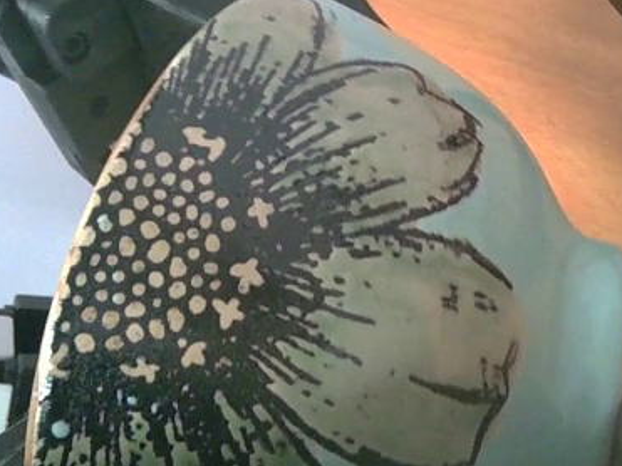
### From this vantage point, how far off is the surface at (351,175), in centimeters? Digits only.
8.1

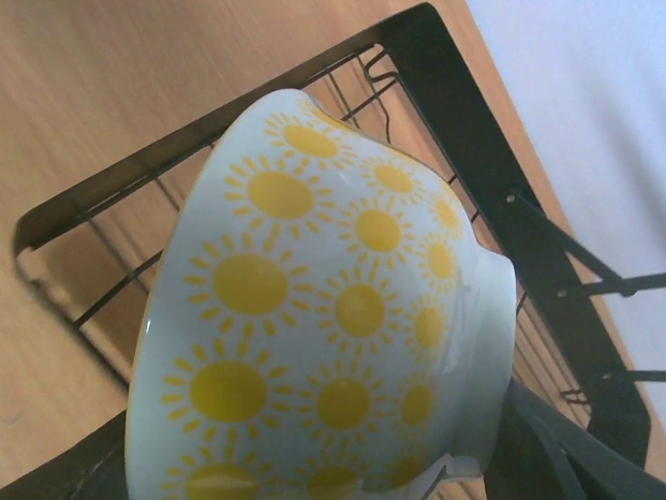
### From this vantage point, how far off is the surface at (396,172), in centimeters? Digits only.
8.6

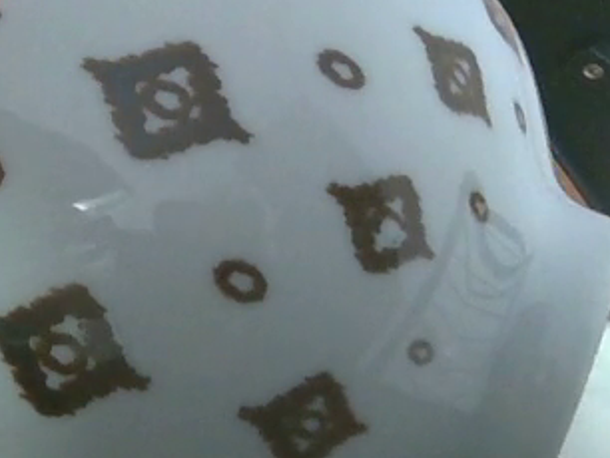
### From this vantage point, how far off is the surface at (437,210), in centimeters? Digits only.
7.2

